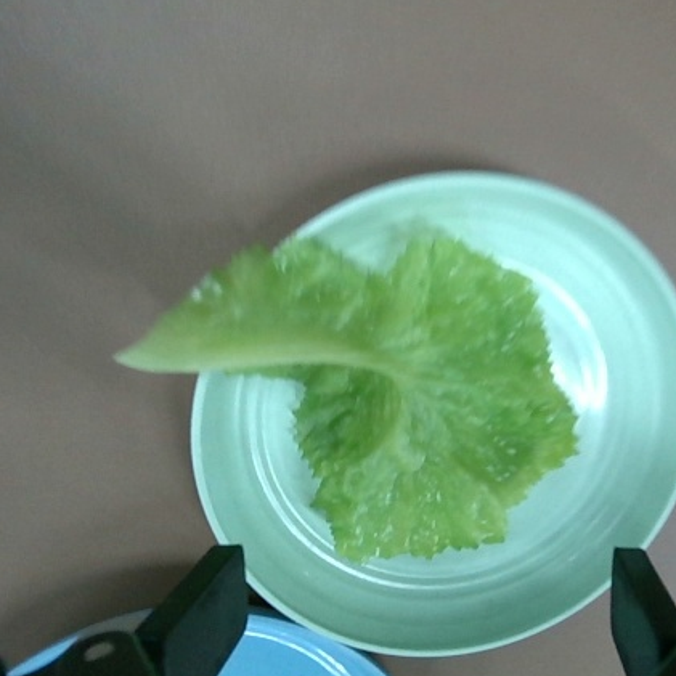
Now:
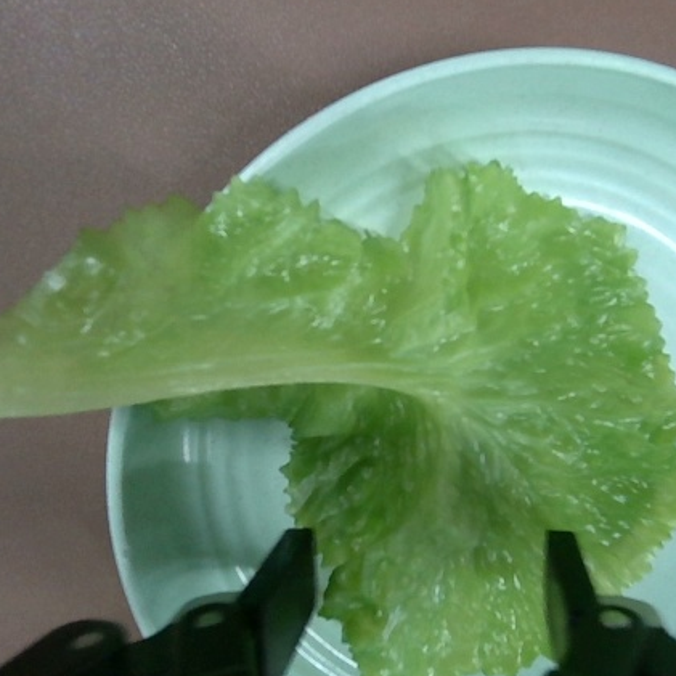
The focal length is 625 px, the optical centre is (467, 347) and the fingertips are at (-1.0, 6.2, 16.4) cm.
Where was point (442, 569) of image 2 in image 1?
[392, 483]
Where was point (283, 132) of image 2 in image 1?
[323, 208]
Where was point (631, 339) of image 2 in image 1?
[528, 350]
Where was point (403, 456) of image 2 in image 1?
[374, 411]
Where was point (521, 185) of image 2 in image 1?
[467, 247]
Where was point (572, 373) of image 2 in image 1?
[487, 369]
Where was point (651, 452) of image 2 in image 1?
[531, 423]
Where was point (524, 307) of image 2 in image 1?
[461, 324]
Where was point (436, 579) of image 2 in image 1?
[388, 489]
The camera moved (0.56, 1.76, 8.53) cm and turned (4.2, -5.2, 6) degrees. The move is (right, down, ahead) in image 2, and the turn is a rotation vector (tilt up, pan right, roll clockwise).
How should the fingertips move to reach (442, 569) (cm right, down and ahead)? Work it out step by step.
In image 1: (392, 483)
Lens distortion: small
Corrected for the turn = (392, 483) rotated by (-4.2, 5.2, -6) degrees = (465, 535)
Disparity in y = 535 - 569 = -34 px
Pixels from centre = 535 - 347 = 188 px
Depth = (focal length * move down - pixels from centre * move ahead) / disparity = (625 * 1.76 - 188 * 8.53) / (-34) = (1100 - 1603.64) / (-34) = -503.64 / (-34) = 14.8 cm
Right of the camera = (x - centre x) * depth / focal length = (442 - 467) * 14.8 / 625 = -0.6 cm
Down from the camera = (y - centre y) * depth / focal length = (569 - 347) * 14.8 / 625 = 5.3 cm
From the fingertips = (right, down, depth) - fingertips = (-0.6, 5.3, 14.8) - (-1.0, 6.2, 16.4) = (0.4, -0.9, -1.6) cm
Would the fingertips close on that exact spot? maybe
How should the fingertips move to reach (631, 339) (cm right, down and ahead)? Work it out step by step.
In image 1: (528, 350)
Lens distortion: small
Corrected for the turn = (528, 350) rotated by (-4.2, 5.2, -6) degrees = (589, 387)
Disparity in y = 387 - 339 = 48 px
Pixels from centre = 387 - 347 = 40 px
Depth = (focal length * move down - pixels from centre * move ahead) / disparity = (625 * 1.76 - 40 * 8.53) / 48 = (1100 - 341.2) / 48 = 758.8 / 48 = 15.8 cm
Right of the camera = (x - centre x) * depth / focal length = (631 - 467) * 15.8 / 625 = 4.1 cm
Down from the camera = (y - centre y) * depth / focal length = (339 - 347) * 15.8 / 625 = -0.2 cm
From the fingertips = (right, down, depth) - fingertips = (4.1, -0.2, 15.8) - (-1.0, 6.2, 16.4) = (5.1, -6.4, -0.6) cm
Would the fingertips close on that exact spot? no
